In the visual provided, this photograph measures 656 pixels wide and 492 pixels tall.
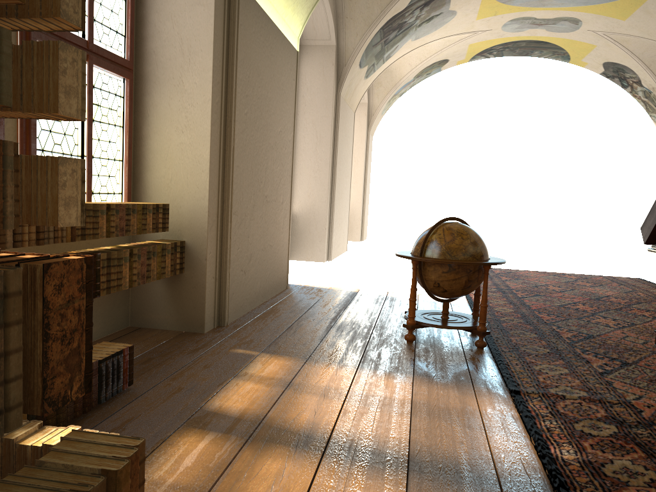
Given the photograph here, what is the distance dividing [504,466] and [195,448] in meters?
1.91

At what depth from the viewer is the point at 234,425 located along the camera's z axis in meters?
3.88

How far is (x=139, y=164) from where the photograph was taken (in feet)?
20.7

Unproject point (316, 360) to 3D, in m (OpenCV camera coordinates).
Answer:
(-0.11, 1.01, 5.55)

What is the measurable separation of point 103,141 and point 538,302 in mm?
7272

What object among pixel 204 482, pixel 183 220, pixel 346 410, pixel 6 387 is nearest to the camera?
pixel 6 387

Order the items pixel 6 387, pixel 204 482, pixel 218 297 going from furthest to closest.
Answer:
pixel 218 297 → pixel 204 482 → pixel 6 387

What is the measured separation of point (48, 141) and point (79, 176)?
3.07 metres

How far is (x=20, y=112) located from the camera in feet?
6.95

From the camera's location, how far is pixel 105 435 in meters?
2.32

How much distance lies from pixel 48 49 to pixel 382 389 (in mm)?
3629

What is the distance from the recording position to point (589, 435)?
13.0ft

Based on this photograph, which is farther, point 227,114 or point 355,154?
point 355,154

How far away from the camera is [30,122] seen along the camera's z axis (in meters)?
4.57

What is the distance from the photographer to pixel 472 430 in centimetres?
402

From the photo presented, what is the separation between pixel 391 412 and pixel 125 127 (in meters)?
4.12

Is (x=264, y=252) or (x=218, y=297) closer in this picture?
(x=218, y=297)

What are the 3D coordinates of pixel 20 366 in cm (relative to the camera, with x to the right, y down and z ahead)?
(-110, 39, 203)

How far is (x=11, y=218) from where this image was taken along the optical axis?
1930mm

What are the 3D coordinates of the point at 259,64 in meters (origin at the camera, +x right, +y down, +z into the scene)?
(-0.89, -2.52, 7.42)

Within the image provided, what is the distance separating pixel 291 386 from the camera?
474 cm

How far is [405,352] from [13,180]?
470 centimetres

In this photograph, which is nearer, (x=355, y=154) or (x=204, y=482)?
(x=204, y=482)
